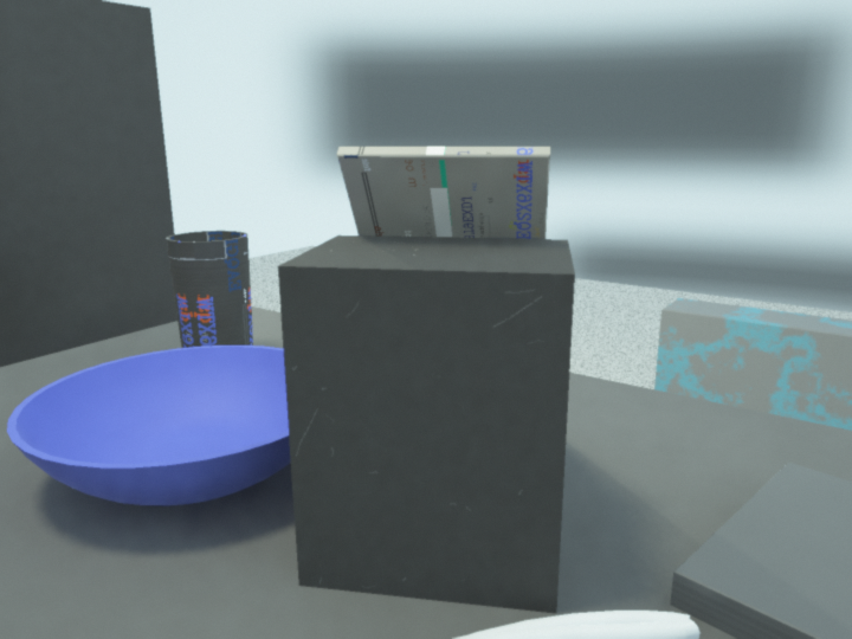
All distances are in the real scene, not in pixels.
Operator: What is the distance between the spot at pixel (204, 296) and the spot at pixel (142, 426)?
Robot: 0.104 meters
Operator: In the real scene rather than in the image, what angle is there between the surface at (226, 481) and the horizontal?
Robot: 52 degrees
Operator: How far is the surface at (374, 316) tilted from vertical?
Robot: 0 degrees
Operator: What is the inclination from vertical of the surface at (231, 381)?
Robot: 40 degrees
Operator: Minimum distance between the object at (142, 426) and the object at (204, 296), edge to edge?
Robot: 0.056 meters
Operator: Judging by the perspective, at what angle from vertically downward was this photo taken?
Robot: 74 degrees
